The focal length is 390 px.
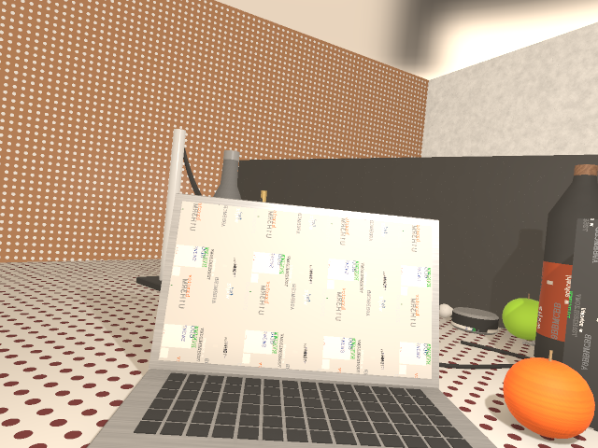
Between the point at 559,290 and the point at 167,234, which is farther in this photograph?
the point at 167,234

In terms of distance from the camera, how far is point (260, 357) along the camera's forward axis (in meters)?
0.419

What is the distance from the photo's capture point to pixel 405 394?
40.3 cm

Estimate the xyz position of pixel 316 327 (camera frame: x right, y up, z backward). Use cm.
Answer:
(1.9, -11.4, -43.2)

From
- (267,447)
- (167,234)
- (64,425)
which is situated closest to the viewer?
(267,447)

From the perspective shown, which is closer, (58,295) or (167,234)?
(58,295)

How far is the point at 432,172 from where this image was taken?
1.204 metres

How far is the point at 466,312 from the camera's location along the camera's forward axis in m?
0.769

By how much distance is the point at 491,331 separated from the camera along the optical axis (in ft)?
2.438

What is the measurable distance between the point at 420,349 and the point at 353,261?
0.122 metres

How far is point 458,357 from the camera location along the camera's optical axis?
1.935ft

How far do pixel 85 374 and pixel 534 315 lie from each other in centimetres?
71.4

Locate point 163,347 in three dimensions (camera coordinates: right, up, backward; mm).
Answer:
(-142, -130, -412)

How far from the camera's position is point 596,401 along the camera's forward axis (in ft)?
1.286

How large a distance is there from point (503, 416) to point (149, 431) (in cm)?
34.4

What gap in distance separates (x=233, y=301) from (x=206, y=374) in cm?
7.9

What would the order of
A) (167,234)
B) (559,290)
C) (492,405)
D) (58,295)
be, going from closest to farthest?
(492,405) → (559,290) → (58,295) → (167,234)

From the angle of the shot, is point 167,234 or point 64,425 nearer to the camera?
point 64,425

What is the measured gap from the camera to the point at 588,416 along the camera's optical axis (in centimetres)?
34.5

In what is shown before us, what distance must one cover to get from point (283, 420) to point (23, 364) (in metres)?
0.292

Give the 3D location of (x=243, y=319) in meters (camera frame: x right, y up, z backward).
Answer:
(-0.061, -0.104, -0.426)

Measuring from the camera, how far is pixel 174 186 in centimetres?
89.1

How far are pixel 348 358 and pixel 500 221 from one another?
0.846 m
